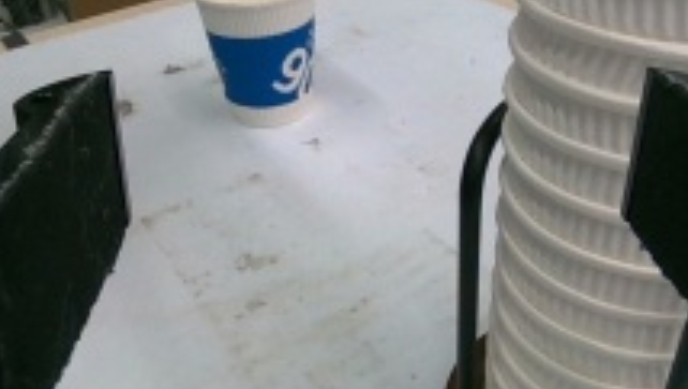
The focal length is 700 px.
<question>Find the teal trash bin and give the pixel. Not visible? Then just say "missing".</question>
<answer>missing</answer>
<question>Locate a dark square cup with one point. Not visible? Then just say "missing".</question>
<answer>missing</answer>
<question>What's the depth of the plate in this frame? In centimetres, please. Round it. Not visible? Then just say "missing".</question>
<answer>missing</answer>
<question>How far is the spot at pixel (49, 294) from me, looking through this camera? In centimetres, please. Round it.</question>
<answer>8 centimeters</answer>
